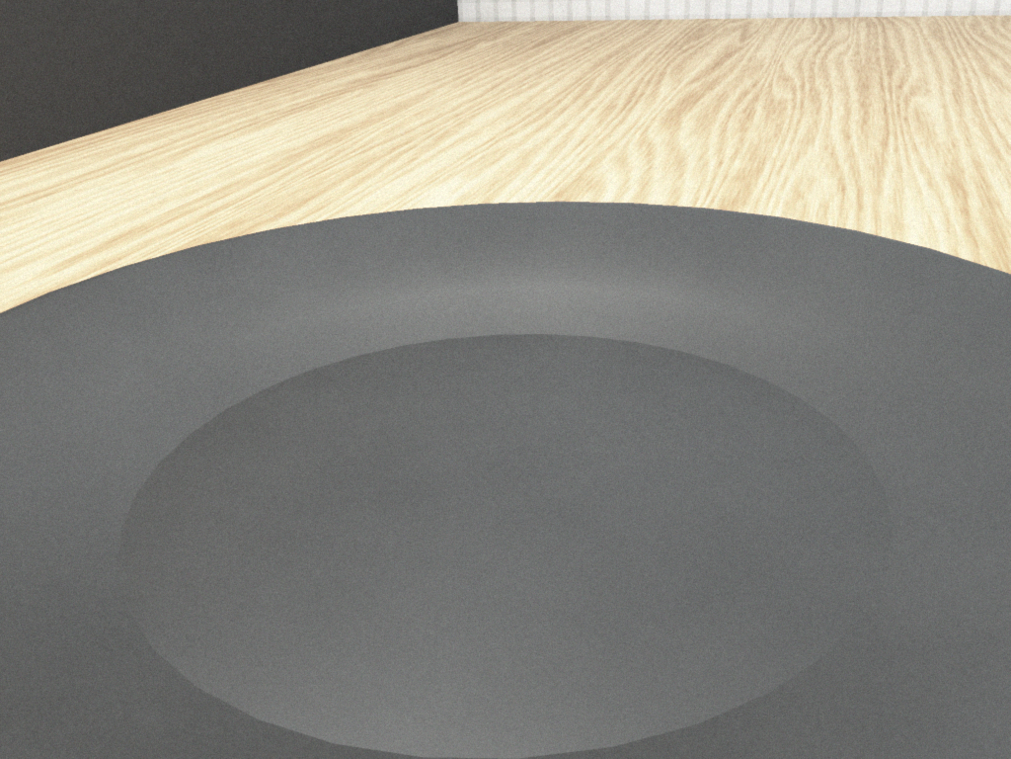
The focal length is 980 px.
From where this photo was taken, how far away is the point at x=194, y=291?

9.9 inches

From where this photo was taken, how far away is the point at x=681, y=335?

9.6 inches

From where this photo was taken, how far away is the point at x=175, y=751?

4.9 inches

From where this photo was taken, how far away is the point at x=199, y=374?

9.0 inches

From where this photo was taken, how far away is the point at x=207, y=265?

10.2 inches

